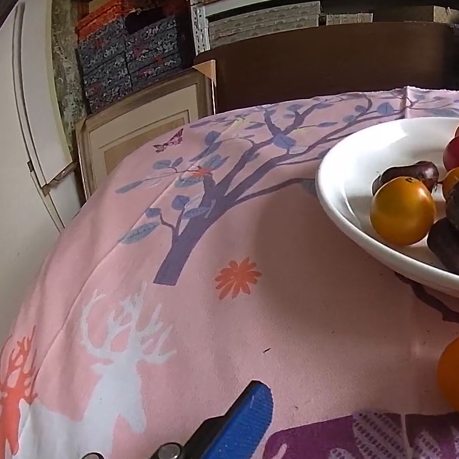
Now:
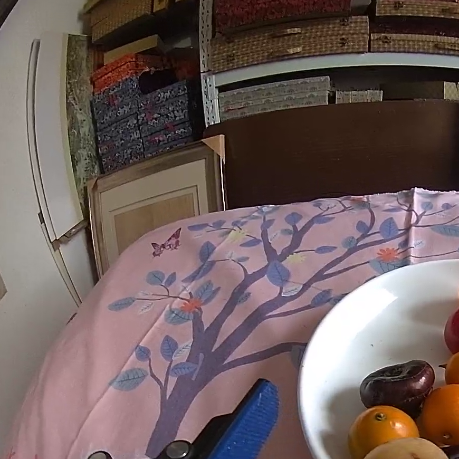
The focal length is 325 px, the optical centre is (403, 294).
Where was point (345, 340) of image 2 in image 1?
[354, 163]
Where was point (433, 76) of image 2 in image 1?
[423, 1]
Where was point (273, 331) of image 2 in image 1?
[284, 172]
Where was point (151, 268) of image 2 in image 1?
[156, 159]
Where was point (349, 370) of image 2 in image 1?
[359, 183]
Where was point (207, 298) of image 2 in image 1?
[216, 165]
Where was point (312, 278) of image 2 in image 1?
[317, 142]
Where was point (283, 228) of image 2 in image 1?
[285, 114]
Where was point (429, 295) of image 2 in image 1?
[426, 142]
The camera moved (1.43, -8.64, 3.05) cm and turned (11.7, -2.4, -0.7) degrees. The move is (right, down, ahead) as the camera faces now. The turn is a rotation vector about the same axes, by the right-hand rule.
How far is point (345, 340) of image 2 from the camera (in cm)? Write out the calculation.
In image 1: (354, 163)
Lens distortion: too large to triangulate
Estimated depth ≈ 23.0 cm
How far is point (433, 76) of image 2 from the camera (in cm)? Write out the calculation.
In image 1: (423, 1)
Lens distortion: too large to triangulate
Estimated depth ≈ 101.5 cm
